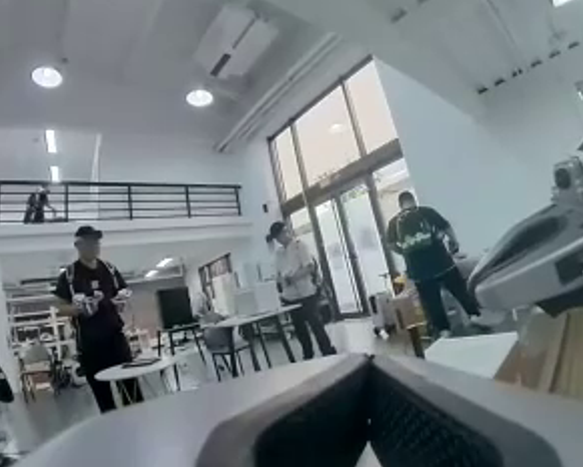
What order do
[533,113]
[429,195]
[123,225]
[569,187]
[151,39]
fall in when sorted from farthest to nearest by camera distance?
[123,225]
[151,39]
[429,195]
[533,113]
[569,187]

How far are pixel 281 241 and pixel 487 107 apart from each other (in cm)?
290.7

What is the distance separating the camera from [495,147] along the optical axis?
9.557 ft

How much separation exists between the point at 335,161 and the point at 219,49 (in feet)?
9.24

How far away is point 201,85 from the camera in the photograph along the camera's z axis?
615.6cm

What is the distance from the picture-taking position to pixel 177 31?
4.62m

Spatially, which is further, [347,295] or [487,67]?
[347,295]

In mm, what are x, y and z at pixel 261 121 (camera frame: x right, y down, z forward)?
(-706, -2416, 6406)

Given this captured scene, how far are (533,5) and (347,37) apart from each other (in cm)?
165.5

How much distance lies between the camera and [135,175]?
6161 mm

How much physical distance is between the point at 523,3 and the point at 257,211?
240.87 inches

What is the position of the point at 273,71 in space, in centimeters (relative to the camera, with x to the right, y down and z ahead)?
(-44.0, -307.8, 540.2)

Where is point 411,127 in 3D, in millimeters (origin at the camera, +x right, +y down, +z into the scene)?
(1609, -1469, 3752)

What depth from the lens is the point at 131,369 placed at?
164.6 centimetres

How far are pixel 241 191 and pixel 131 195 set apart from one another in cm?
246.9

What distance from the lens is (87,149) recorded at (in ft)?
21.70

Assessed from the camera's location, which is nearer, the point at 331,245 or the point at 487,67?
the point at 487,67

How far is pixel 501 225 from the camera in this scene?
2969mm

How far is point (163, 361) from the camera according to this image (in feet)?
5.75

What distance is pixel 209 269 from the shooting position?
30.305ft

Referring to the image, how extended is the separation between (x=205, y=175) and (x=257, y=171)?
1.24 metres

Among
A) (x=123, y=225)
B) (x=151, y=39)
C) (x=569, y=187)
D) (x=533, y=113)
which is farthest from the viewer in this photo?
(x=123, y=225)
